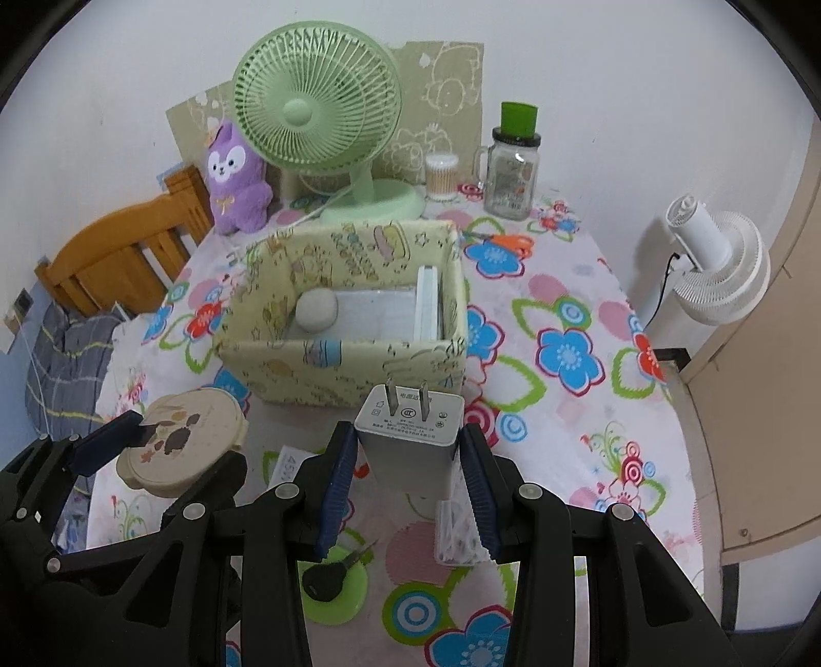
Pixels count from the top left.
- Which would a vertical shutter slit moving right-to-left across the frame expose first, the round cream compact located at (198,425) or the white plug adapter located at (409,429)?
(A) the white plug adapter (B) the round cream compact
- A
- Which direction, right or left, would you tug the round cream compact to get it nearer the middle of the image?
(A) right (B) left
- A
